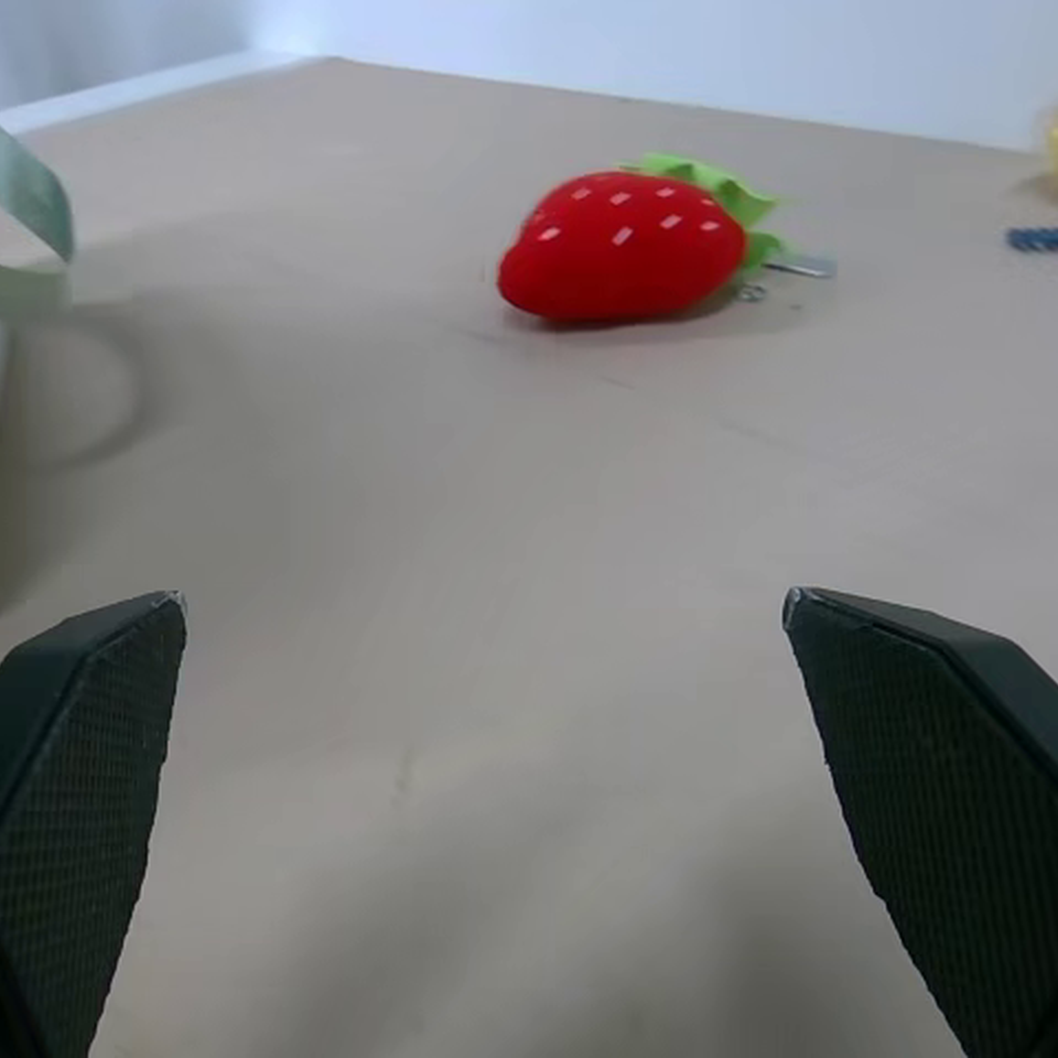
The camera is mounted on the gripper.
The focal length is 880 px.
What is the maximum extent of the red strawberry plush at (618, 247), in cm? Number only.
9.9

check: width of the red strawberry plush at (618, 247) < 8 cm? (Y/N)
Y

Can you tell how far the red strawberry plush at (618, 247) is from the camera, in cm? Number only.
34.7

